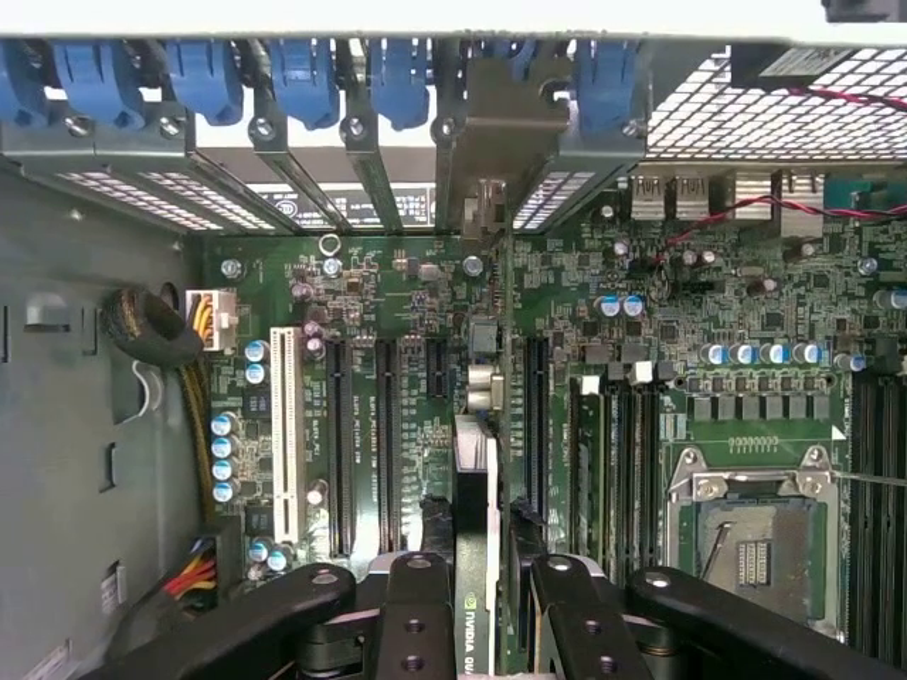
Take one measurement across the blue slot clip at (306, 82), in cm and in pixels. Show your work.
Real span ~ 1.2 cm
Opposite edges: (273, 87), (334, 79)
Span in pixels = sqrt((334 - 273)**2 + (87 - 79)**2) = 62 px
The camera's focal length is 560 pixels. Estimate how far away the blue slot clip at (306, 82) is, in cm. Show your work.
Distance from the camera = focal length * real span / span in pixels = 560 * 1.2 / 62 = 10.8 cm
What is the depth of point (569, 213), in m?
0.19
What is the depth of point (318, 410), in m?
0.23
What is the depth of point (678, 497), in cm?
23.3
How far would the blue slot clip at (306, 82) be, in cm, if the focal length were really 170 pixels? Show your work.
Distance from the camera = focal length * real span / span in pixels = 170 * 1.2 / 62 = 3.3 cm
